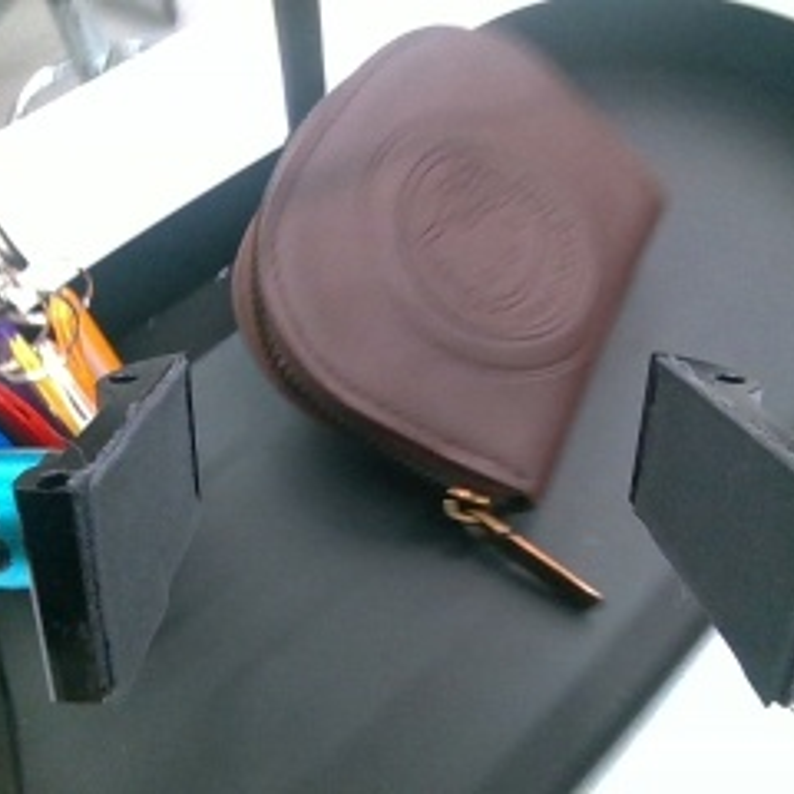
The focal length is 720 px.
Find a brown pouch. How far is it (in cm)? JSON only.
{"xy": [454, 249], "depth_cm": 15.5}
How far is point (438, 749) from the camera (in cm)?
14.3
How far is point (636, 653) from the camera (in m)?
0.150
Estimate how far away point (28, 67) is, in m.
1.380
